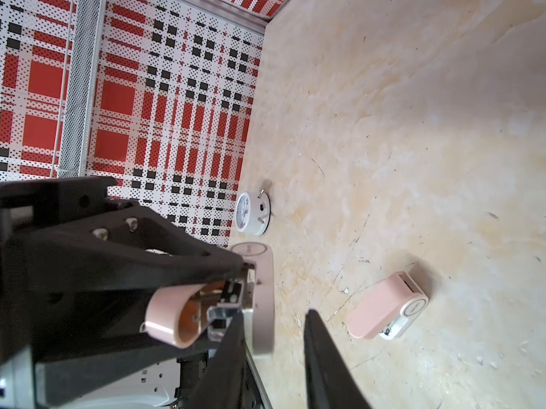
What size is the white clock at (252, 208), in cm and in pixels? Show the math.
Actual span ≈ 7.9 cm
Edges: (251, 234), (253, 193)
Span in the image = √((253 - 251)² + (234 - 193)²) = 41 px
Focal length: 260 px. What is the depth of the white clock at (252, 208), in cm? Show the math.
Depth = focal length × actual span / span in the image = 260 × 7.9 / 41 = 50.1 cm
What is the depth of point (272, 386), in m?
0.43
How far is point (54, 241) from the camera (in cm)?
9.9
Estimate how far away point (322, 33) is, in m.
0.43
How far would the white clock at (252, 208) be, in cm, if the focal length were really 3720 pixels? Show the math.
Depth = focal length × actual span / span in the image = 3720 × 7.9 / 41 = 716.8 cm
